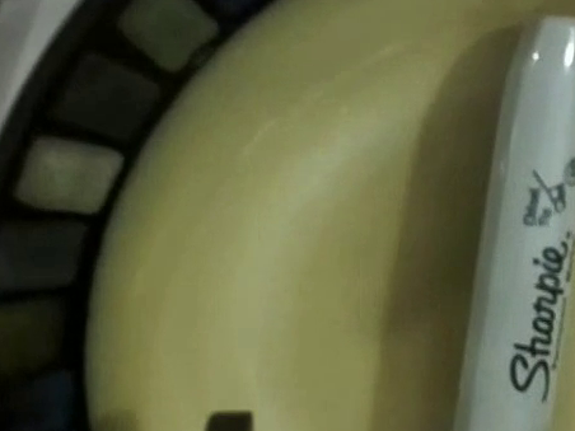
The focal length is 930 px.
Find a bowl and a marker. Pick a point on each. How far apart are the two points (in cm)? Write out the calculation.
Bowl: at (256, 237), depth ≈ 17.6 cm
Marker: at (518, 338), depth ≈ 17.2 cm
Gap across the image ≈ 5.2 cm
Depth gap = 17.6 - 17.2 = 0.4 cm
Total distance = sqrt(gap across the image^2 + depth gap^2) = sqrt(5.2^2 + 0.4^2) = 5.2 cm
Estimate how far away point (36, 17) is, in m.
0.181
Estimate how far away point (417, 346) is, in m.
0.188
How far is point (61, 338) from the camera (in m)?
0.153
